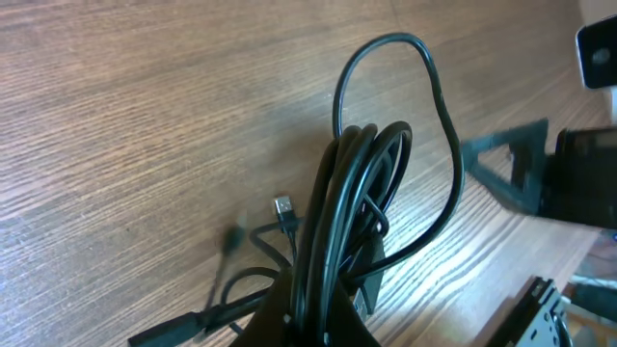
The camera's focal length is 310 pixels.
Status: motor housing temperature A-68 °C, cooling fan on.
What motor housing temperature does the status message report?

The reported motor housing temperature is A-68 °C.

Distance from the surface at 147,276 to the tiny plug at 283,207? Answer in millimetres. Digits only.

108

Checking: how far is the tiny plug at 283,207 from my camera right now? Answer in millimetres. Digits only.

255

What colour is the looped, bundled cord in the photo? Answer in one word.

Black

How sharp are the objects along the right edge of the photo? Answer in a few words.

Blurry and out of focus

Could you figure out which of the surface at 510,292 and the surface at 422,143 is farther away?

surface at 510,292

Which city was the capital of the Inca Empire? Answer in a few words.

Cusco, in modern Peru

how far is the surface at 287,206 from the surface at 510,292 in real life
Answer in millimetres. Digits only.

335

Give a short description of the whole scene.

A bundled black cable with a small metal-tipped connector is seen close up over a brown wood-grain surface. A large loop of the cable arches out to the right. Dark, blurry objects appear along the right side and in the lower right corner.

